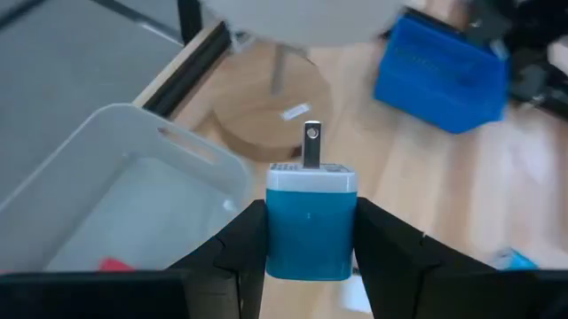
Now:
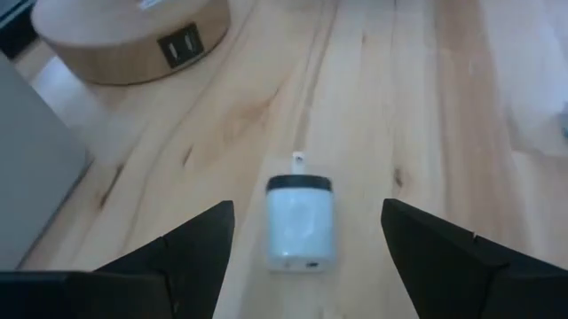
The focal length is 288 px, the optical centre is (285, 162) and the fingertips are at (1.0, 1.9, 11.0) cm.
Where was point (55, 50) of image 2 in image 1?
[219, 127]
